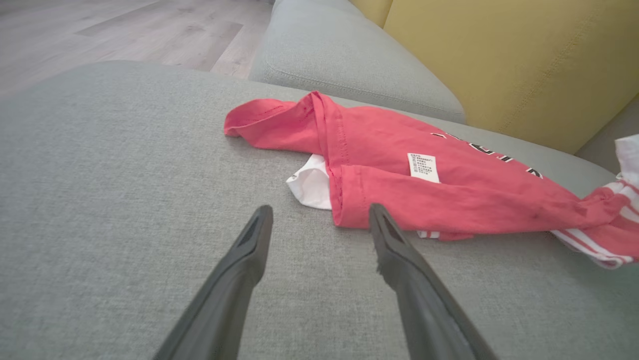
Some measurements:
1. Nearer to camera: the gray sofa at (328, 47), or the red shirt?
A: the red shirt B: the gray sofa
A
